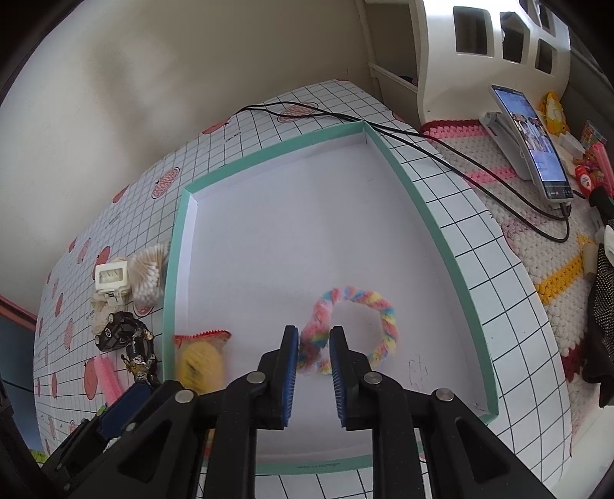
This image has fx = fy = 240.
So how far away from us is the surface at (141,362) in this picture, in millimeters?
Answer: 169
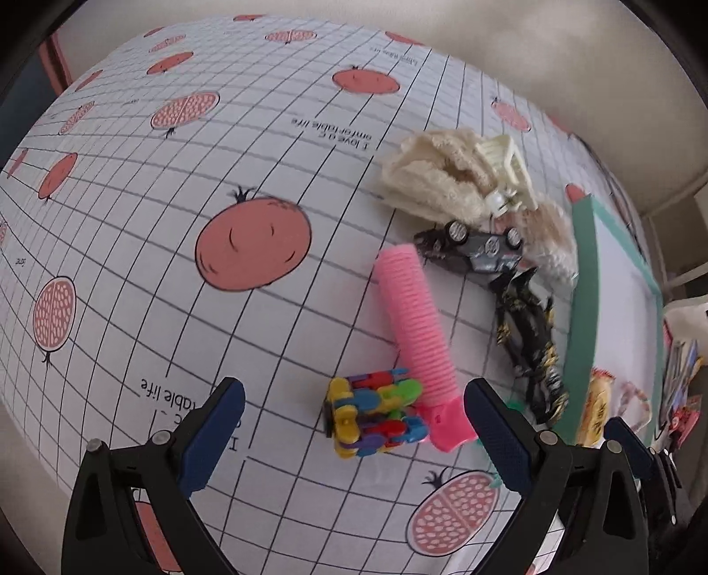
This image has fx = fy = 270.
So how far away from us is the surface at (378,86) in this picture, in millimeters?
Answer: 213
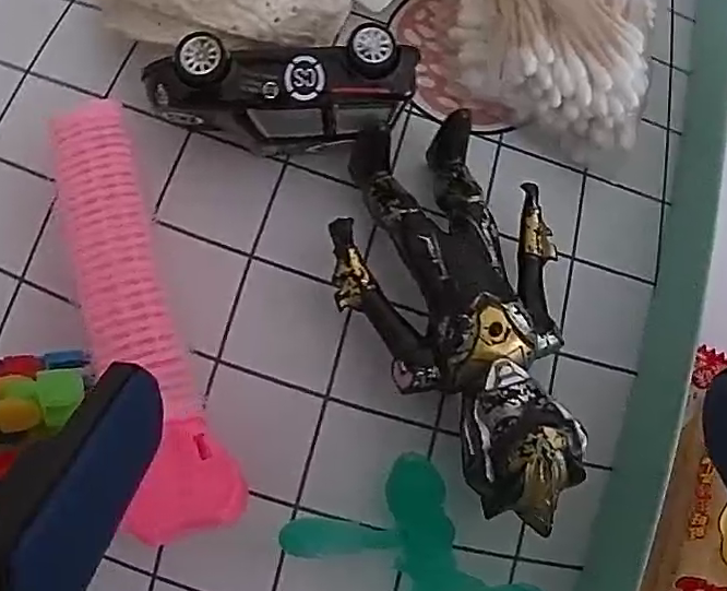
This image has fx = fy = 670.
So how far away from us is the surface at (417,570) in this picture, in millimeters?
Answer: 160
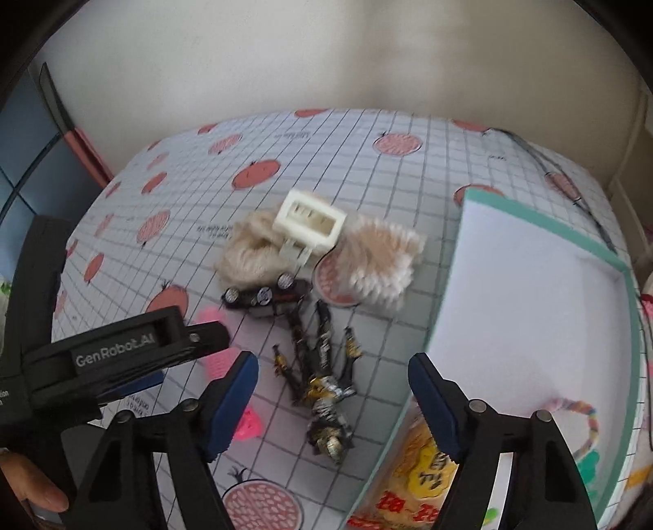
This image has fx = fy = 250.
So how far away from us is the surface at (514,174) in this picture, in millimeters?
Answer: 242
